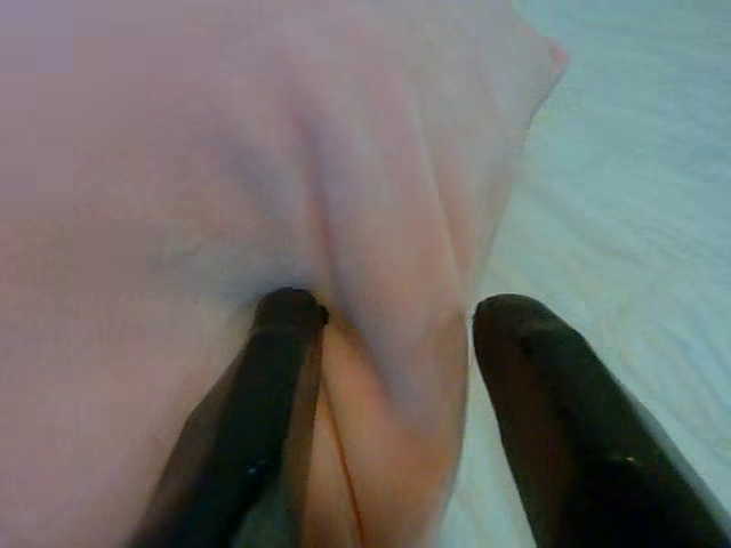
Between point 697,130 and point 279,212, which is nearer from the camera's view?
point 279,212

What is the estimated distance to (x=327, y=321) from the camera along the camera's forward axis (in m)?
0.095

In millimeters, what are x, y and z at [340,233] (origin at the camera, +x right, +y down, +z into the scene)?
(-5, -7, 96)

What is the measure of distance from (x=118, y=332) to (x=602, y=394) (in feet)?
0.278

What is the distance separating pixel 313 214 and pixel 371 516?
2.46 inches

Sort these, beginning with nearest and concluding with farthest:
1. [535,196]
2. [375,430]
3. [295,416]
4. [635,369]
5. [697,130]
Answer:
1. [295,416]
2. [375,430]
3. [635,369]
4. [535,196]
5. [697,130]

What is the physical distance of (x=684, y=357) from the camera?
0.202m

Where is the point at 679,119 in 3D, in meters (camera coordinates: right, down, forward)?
(0.229, -0.108, 0.338)

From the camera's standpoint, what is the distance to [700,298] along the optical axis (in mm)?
225

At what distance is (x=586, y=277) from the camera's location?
22.5 cm

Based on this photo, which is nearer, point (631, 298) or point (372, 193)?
point (372, 193)

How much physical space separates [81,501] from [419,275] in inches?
2.81

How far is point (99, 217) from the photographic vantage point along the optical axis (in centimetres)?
9.0

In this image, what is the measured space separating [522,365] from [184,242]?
0.227 ft

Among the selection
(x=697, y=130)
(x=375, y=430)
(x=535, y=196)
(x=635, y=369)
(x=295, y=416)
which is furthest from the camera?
(x=697, y=130)

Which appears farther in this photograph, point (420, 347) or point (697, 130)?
point (697, 130)

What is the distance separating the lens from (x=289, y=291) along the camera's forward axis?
85 mm

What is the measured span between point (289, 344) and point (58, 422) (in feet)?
0.143

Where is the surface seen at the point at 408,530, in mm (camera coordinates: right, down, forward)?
(9, 55, 96)

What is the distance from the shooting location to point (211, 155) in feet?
0.313

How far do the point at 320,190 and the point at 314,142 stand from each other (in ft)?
0.033

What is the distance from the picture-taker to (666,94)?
0.361m

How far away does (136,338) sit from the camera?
90mm
